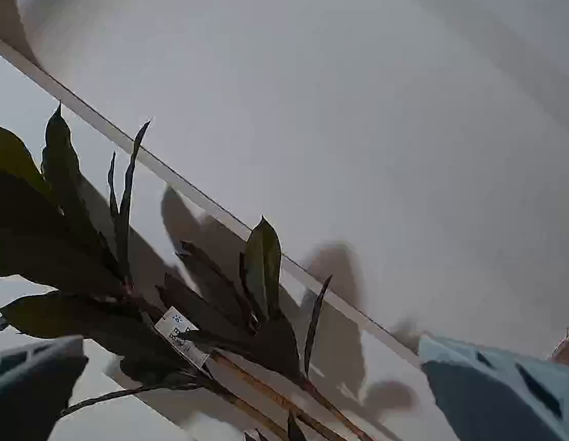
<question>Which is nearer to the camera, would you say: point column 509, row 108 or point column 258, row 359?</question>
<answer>point column 258, row 359</answer>
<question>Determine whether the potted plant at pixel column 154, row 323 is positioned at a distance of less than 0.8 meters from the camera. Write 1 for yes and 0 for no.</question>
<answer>0</answer>
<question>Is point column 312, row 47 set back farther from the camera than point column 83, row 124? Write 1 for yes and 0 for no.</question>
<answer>1</answer>
